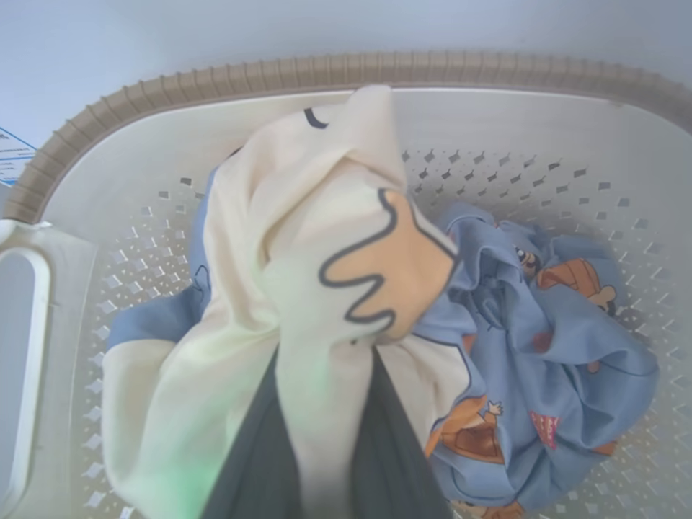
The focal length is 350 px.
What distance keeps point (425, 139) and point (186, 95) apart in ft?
0.373

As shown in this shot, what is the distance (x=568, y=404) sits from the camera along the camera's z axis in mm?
167

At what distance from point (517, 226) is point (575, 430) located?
0.351 ft

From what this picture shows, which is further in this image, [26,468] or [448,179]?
[448,179]

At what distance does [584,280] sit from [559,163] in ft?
0.211

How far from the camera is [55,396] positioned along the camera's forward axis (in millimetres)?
157

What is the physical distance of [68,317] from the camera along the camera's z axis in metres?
0.167

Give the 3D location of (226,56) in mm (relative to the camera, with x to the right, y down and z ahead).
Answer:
(-51, -87, 148)

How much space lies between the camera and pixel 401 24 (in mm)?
139

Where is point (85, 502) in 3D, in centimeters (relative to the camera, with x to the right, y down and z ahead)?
(-12.2, 11.5, 15.9)

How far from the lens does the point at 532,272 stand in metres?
0.196

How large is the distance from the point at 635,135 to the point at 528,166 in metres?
0.045

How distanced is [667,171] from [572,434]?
124mm

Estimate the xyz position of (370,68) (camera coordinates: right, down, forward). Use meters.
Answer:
(0.010, -0.084, 0.154)

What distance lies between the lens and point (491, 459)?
0.173m

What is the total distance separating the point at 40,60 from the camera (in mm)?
139

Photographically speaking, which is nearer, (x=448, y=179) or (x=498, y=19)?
(x=498, y=19)

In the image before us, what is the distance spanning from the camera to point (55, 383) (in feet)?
0.519

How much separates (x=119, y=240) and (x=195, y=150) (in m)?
0.069

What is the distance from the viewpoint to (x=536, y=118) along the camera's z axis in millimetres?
159
